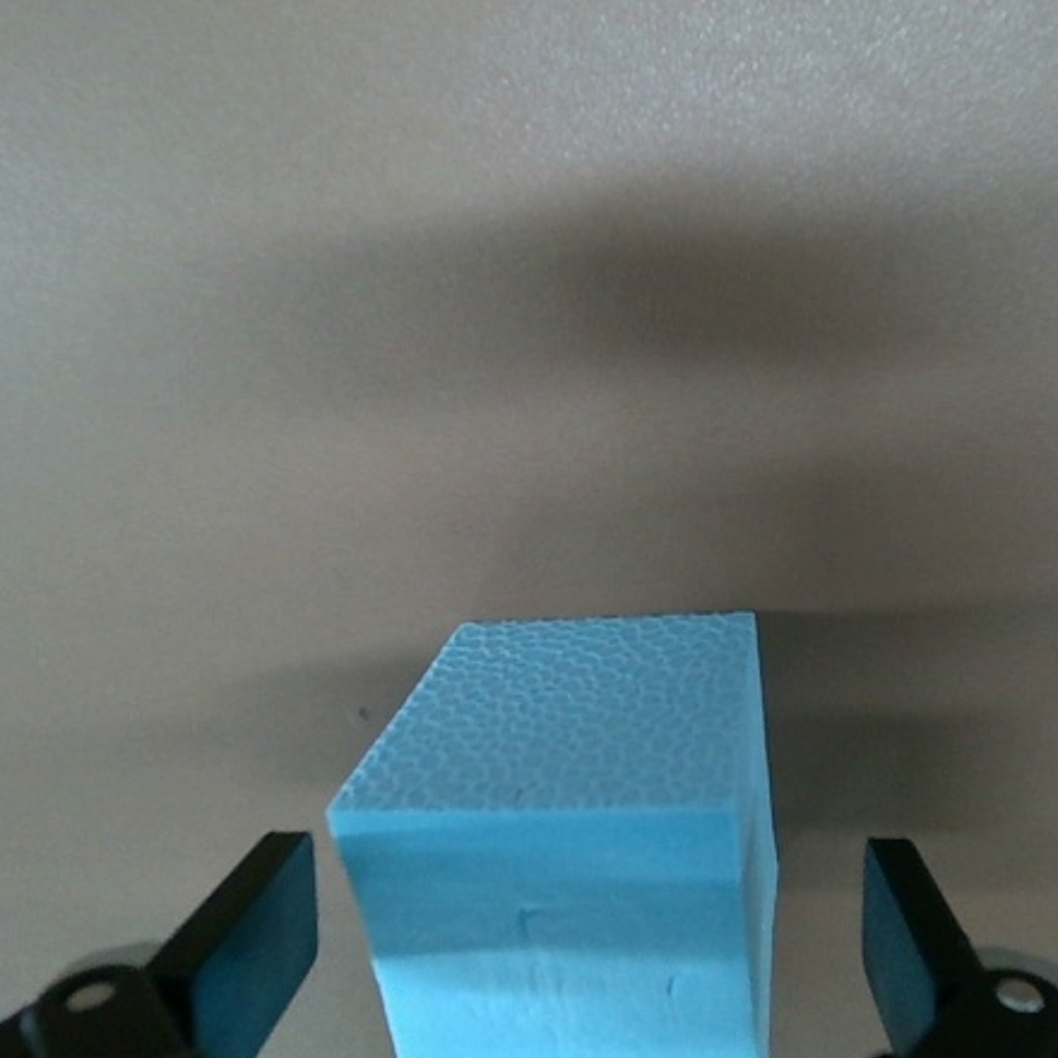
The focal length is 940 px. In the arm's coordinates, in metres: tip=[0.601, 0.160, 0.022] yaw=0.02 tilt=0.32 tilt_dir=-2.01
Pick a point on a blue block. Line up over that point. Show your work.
Blue block: pixel (551, 828)
Where the gripper would land: (593, 855)
Gap right in the image: about 0.002 m
Gap up in the image: about 0.033 m
Image right, in the arm's axes = (cos(yaw), sin(yaw)) = (cos(0.02), sin(0.02)) = (1.000, 0.020)
Image up, in the arm's axes = (-sin(yaw), cos(yaw)) = (-0.020, 1.000)
Move = gap right * image right + gap up * image up = 0.002 * (1.000, 0.020) + 0.033 * (-0.020, 1.000) = (0.001, 0.033) m
Target = tip + move = (0.601, 0.160) + (0.001, 0.033) = (0.602, 0.193) m
Distance to move = sqrt(0.001^2 + 0.033^2) = 0.033 m
Lined up before the move (within 0.02 m)? 0.033 >= 0.02, so no
